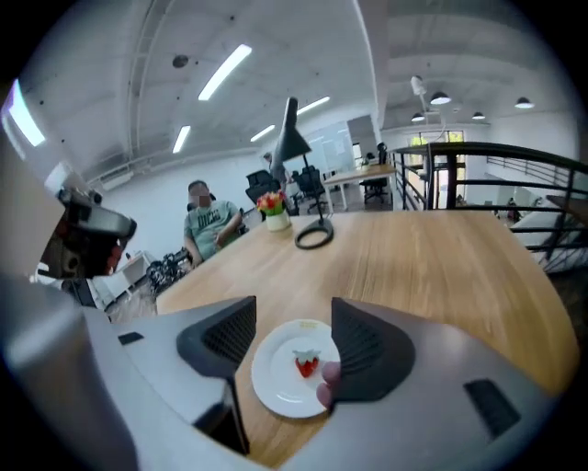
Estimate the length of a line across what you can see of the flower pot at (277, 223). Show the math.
Actual span ≈ 12.0 cm
Opposite edges: (266, 225), (288, 219)
Span in the image = √((288 − 266)² + (225 − 219)²) = 23 px
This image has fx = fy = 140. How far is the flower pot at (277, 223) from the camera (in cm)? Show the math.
Depth = focal length × actual span / span in the image = 140 × 12.0 / 23 = 73.0 cm
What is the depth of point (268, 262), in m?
0.457
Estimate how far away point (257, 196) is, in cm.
177.1
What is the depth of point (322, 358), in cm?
15.7
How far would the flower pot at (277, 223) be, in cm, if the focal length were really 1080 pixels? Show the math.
Depth = focal length × actual span / span in the image = 1080 × 12.0 / 23 = 563.5 cm
